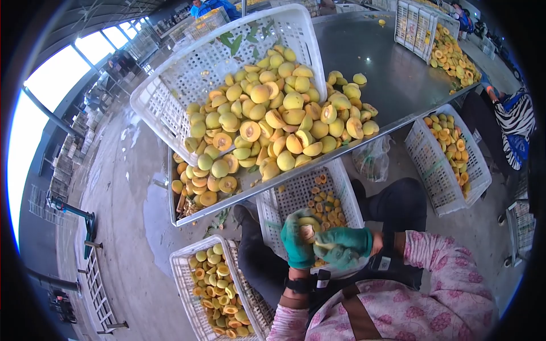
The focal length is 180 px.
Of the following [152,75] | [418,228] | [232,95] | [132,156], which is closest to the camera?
[152,75]

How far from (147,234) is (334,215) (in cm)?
142.4

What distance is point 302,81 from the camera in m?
0.489

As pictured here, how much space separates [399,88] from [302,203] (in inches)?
39.91

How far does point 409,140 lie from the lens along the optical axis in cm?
76.8

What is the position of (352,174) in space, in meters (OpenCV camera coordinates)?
(0.407, -0.004, 0.855)

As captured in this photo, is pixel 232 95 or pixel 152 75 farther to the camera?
pixel 232 95

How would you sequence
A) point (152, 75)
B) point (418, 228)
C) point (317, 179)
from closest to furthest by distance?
point (152, 75) → point (418, 228) → point (317, 179)

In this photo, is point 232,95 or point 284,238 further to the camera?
point 232,95

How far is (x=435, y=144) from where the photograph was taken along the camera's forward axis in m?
0.566

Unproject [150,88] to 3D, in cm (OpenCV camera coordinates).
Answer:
(-40.5, -28.2, 40.9)

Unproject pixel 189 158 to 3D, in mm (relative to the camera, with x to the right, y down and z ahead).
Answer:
(-287, -55, 539)

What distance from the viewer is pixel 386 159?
802 mm

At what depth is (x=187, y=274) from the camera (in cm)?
70.9

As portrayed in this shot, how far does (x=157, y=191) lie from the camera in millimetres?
1254

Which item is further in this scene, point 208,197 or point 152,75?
point 208,197

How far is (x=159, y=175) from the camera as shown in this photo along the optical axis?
1300mm

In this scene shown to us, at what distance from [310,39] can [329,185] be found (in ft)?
2.277

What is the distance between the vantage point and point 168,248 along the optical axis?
1017mm

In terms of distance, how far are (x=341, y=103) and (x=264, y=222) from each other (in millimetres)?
492

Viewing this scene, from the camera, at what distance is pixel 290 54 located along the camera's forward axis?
0.548 meters

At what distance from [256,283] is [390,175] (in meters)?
0.849

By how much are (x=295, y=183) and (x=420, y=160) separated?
0.736 meters
